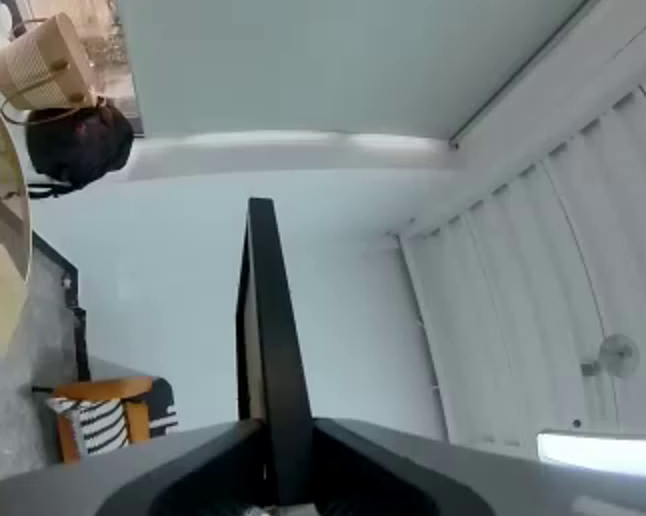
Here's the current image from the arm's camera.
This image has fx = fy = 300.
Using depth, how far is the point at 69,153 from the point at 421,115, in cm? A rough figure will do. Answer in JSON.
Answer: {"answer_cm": 161}
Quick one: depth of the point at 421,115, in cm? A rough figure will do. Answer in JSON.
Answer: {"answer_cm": 154}
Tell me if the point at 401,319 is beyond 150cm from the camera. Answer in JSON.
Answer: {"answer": true}
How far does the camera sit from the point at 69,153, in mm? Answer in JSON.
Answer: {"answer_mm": 758}
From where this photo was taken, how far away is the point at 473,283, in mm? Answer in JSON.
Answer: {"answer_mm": 2204}
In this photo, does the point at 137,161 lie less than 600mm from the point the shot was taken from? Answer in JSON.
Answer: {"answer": false}
